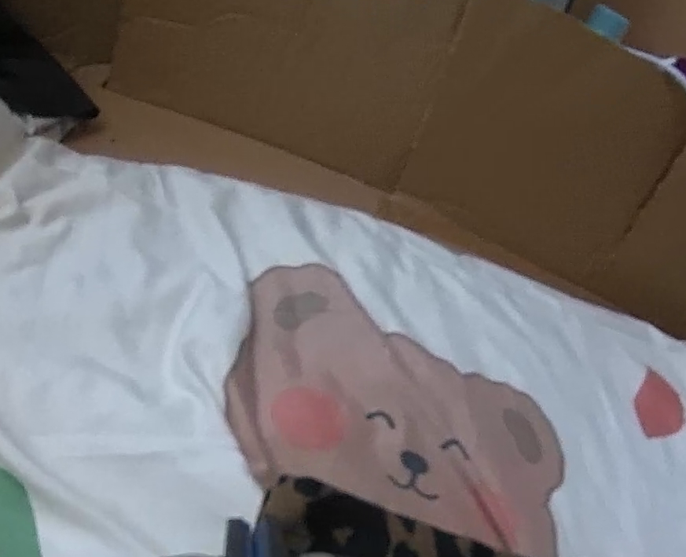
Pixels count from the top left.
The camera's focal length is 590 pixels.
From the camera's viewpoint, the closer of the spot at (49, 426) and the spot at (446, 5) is the spot at (49, 426).
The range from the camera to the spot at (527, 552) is 249mm.
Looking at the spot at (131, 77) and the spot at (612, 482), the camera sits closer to the spot at (612, 482).
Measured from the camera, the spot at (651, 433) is 380mm away.
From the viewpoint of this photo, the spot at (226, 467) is 225mm away.
